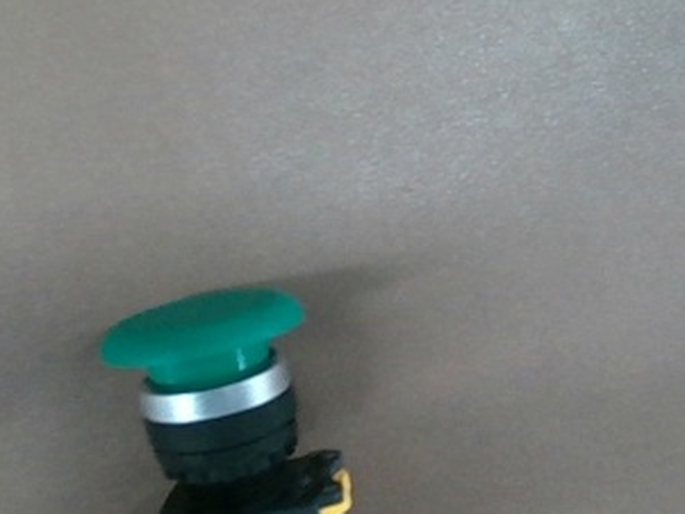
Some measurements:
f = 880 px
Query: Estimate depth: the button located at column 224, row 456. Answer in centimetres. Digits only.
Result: 16.7
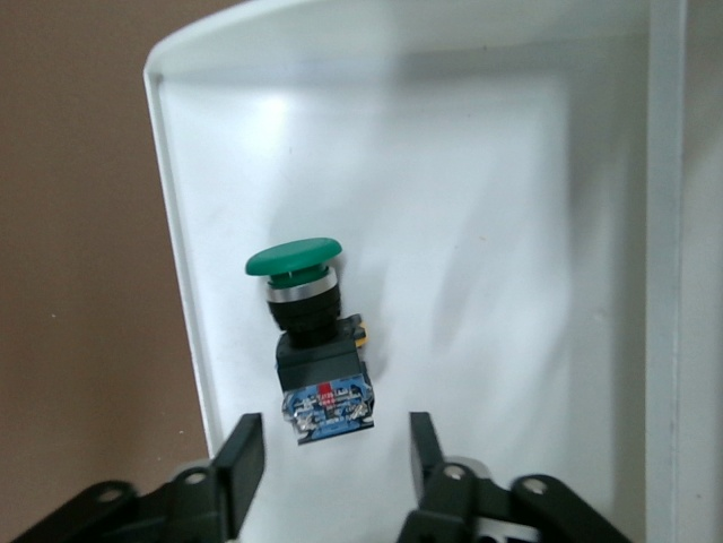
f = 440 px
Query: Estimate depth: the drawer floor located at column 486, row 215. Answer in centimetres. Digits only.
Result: 24.8
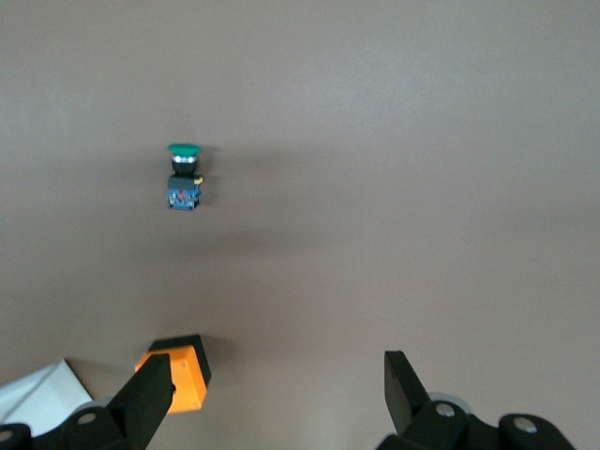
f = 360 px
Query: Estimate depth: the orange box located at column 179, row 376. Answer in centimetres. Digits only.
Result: 47.4
